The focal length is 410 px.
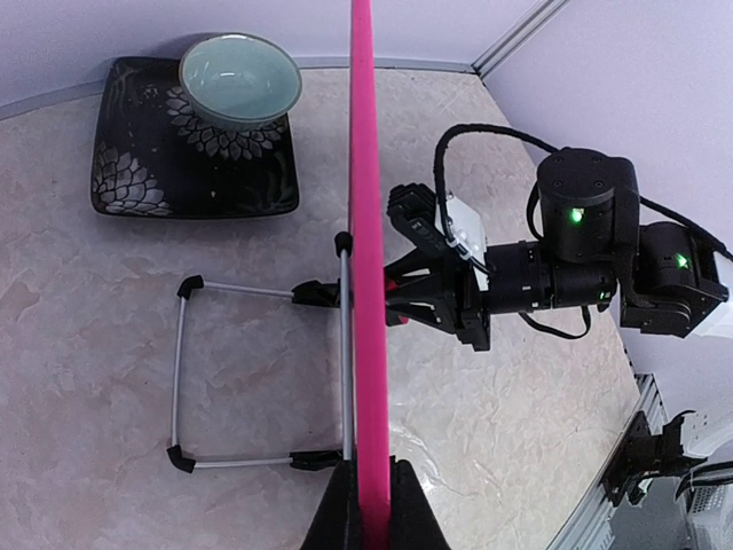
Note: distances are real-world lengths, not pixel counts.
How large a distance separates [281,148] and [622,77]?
0.604m

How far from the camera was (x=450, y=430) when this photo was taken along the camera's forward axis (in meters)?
0.400

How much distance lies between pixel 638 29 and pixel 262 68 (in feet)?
2.046

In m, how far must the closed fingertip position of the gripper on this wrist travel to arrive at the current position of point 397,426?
0.295

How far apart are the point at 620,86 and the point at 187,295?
0.737 metres

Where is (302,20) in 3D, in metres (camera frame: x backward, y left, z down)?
(-0.426, 0.080, -0.314)

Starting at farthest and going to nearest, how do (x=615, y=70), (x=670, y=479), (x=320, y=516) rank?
(x=670, y=479)
(x=615, y=70)
(x=320, y=516)

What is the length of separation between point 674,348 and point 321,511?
84.6cm

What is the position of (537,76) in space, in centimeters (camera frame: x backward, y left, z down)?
(-68.0, -33.3, -39.1)

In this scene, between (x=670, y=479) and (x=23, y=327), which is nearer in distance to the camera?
(x=23, y=327)

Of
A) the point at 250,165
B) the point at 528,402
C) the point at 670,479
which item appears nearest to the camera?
the point at 250,165

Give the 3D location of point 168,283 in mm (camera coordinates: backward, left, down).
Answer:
(-313, 167, 7)

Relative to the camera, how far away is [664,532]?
0.554 meters

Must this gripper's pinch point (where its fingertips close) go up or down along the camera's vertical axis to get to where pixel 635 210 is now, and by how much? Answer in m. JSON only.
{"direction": "up", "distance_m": 0.092}

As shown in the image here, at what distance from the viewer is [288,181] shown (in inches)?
14.90

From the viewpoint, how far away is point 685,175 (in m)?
0.531

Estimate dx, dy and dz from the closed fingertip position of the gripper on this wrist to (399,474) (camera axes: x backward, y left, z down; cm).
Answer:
(1.2, -0.6, -0.7)

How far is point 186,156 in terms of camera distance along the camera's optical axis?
0.348m

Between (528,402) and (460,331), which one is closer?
(460,331)

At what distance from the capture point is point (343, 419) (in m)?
0.343

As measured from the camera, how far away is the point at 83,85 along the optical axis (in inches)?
12.80

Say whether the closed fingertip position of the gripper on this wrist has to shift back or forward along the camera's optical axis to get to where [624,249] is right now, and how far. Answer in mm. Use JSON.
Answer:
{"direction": "forward", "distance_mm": 133}

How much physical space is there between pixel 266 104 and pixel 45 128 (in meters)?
0.229

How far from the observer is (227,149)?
0.372 metres

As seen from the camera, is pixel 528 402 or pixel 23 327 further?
pixel 528 402

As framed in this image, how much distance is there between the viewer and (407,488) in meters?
0.077

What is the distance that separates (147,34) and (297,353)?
1.182ft
